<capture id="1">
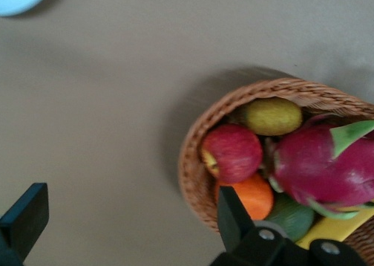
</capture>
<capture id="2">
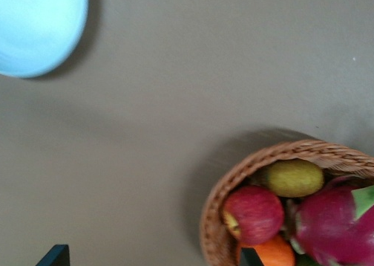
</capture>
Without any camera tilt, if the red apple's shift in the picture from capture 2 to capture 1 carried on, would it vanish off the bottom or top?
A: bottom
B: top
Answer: B
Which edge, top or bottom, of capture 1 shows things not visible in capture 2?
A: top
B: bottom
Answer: B
